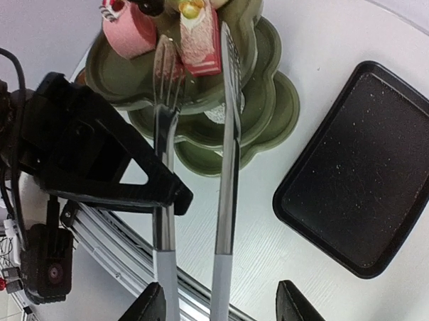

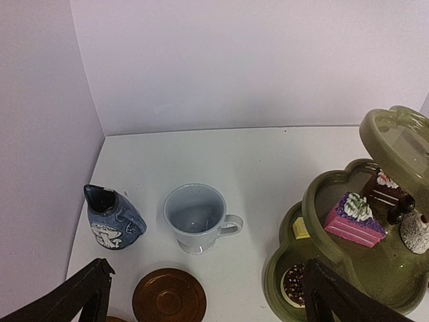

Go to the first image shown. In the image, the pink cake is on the left.
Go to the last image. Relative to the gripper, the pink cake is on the right.
